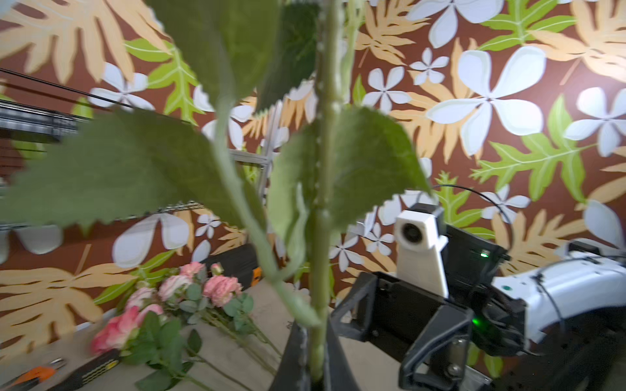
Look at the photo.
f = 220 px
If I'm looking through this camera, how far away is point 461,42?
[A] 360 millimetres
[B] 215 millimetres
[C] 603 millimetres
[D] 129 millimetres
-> [C]
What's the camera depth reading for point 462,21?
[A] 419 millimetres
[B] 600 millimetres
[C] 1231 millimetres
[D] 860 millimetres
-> [B]
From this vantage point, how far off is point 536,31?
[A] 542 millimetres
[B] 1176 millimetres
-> [A]
